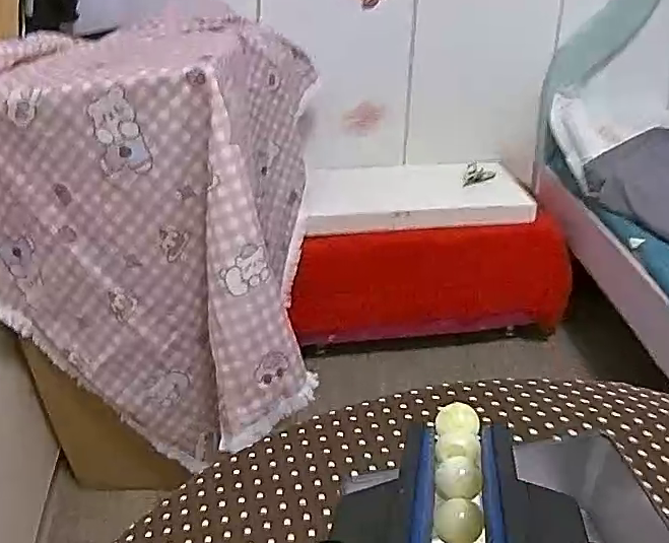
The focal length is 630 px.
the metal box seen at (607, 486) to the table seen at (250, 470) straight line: 21.5 cm
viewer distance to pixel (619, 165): 133.9 cm
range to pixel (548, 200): 162.2 cm
